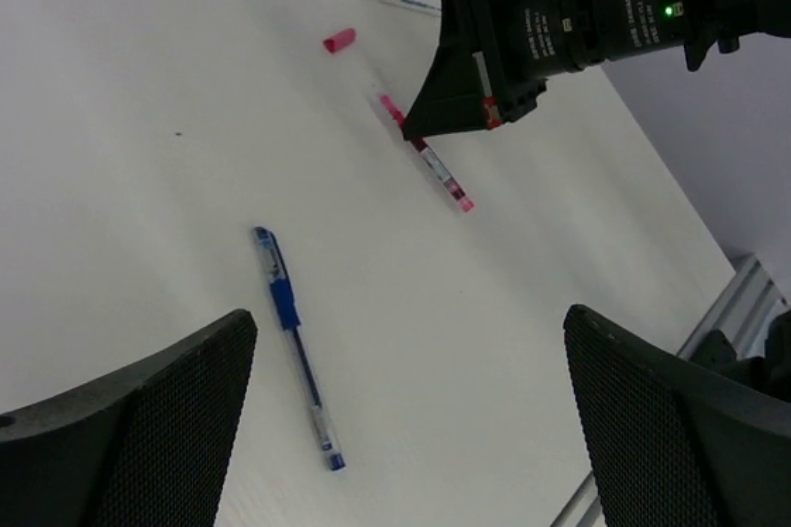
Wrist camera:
Would shifting the translucent red stick pen at 420,145 to the right, in the camera's view, reduce its clearance from the blue pen at 277,269? no
Were the wrist camera rolled upside down about its lens axis, would the blue pen at 277,269 show up to the left or right of the translucent red stick pen at 420,145? right
Going from the top of the image toward the bottom, which do you get to later: the blue pen at 277,269 or the translucent red stick pen at 420,145? the blue pen
Zoomed in at the top of this image and scrolling down, which of the blue pen at 277,269 or the translucent red stick pen at 420,145 comes into view first? the translucent red stick pen
